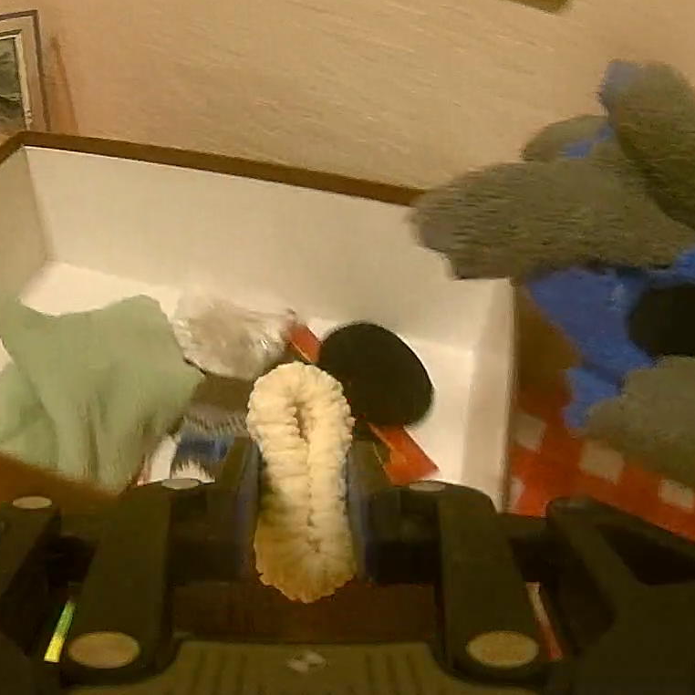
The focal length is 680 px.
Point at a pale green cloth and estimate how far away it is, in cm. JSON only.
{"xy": [96, 386], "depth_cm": 35.9}
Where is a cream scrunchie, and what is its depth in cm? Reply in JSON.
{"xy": [299, 419], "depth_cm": 15.5}
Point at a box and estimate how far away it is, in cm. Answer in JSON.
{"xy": [60, 224], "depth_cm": 49.2}
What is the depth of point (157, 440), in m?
0.377
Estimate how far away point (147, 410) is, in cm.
36.9
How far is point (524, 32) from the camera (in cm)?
33.6
